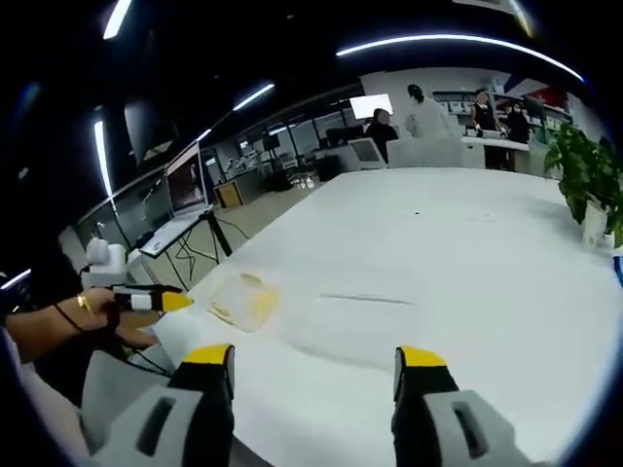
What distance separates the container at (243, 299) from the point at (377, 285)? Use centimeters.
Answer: 25.9 cm
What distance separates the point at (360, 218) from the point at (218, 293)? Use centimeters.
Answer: 42.1 cm
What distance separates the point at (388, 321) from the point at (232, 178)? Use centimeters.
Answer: 465.7 cm
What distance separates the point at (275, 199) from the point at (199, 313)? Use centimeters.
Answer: 352.5 cm
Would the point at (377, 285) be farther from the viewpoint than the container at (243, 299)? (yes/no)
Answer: No
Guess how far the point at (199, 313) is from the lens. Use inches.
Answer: 15.3 in
